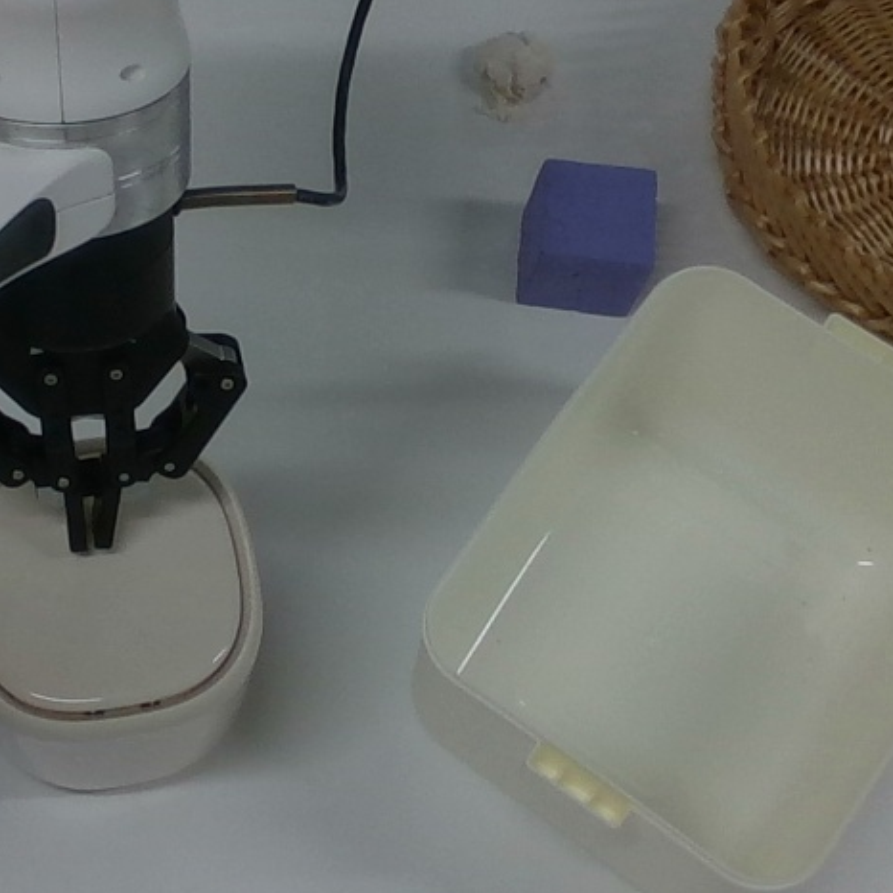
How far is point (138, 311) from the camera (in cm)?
61.8
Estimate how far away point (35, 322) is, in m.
0.613
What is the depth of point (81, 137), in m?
0.554
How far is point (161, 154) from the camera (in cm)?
57.8
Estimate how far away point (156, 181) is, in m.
0.581
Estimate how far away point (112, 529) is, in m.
0.715
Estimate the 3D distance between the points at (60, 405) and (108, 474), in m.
0.048
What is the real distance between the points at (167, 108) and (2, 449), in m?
0.174
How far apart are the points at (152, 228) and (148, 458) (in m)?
0.122
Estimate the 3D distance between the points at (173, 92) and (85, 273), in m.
0.072
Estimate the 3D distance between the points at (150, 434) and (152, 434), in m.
0.001
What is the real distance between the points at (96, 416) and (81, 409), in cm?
0.8
